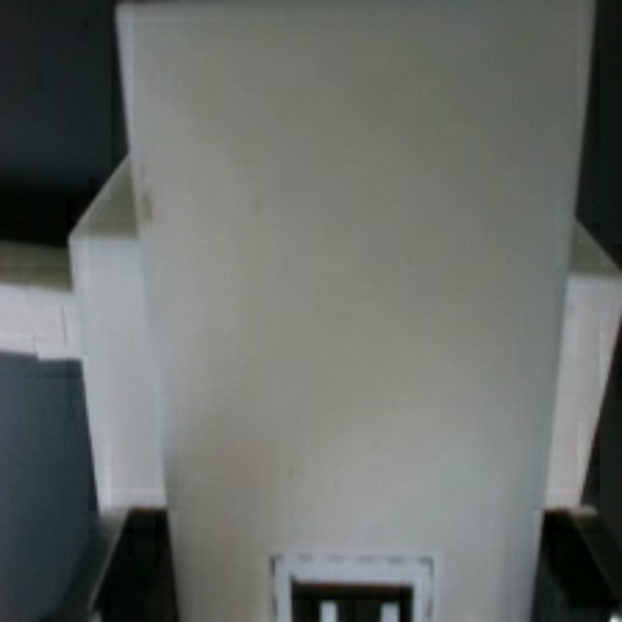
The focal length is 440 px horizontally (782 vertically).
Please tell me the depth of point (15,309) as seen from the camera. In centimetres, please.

21.6 cm.

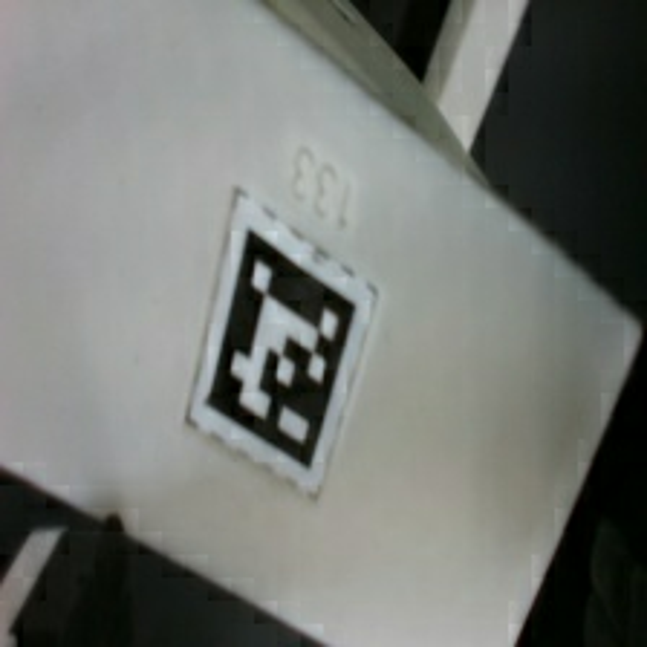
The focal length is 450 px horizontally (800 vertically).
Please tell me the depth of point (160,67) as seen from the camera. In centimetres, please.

6.7 cm.

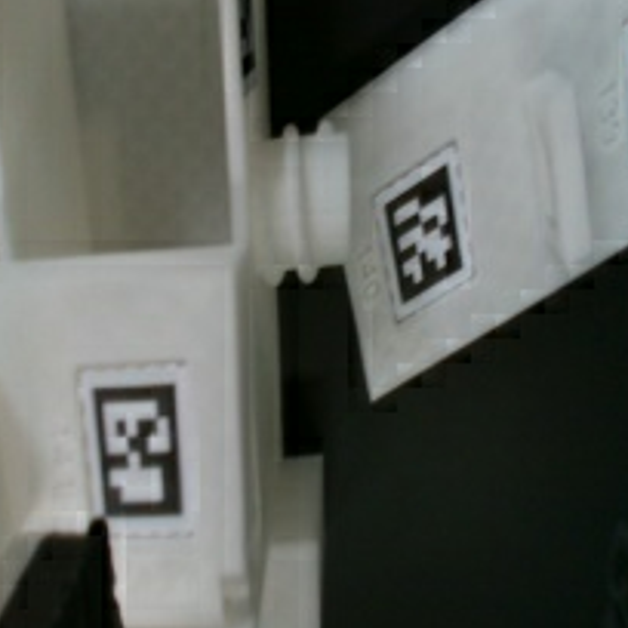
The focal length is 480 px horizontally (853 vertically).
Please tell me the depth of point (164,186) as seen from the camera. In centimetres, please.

16.1 cm.

